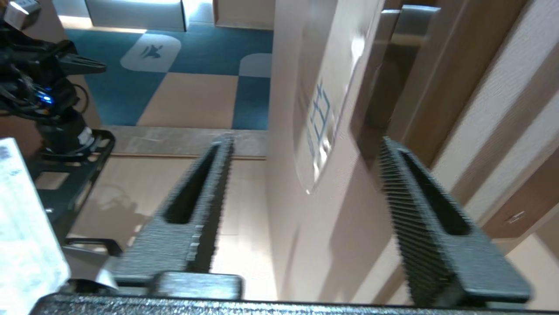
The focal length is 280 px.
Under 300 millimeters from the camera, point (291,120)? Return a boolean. false
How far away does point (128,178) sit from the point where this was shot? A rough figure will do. roughly 1297 millimeters
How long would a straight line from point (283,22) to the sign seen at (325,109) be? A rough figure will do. roughly 466 millimeters
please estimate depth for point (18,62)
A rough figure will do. roughly 474 millimeters
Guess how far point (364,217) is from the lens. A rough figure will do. roughly 248 millimeters
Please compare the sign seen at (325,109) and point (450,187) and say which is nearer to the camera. point (450,187)
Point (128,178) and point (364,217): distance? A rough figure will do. roughly 1306 millimeters
